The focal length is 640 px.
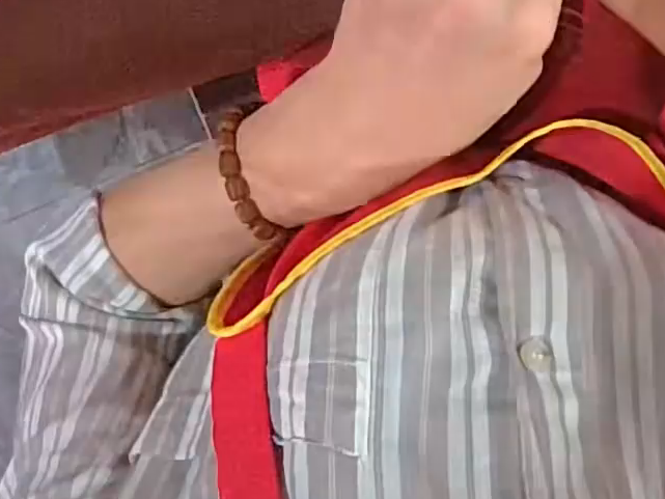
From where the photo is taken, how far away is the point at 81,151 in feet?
3.21

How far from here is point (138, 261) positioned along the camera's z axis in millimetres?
272

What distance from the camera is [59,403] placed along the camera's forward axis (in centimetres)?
24.5

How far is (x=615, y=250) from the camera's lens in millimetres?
192

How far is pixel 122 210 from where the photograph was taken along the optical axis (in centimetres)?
27.3

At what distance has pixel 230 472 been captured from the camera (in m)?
0.18

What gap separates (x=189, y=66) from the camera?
0.40m
